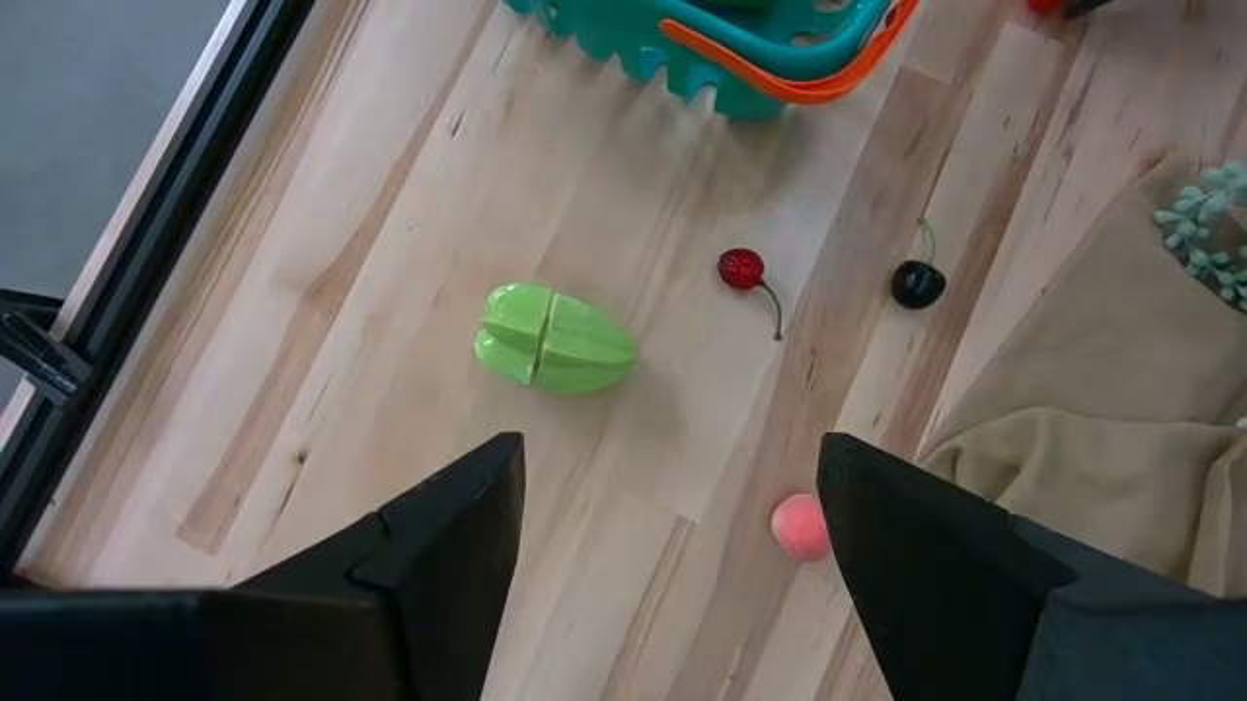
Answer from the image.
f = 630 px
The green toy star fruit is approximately 45 millimetres in width.
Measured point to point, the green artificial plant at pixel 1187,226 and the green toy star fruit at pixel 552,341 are 327 millimetres apart.
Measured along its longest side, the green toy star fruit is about 74 millimetres.
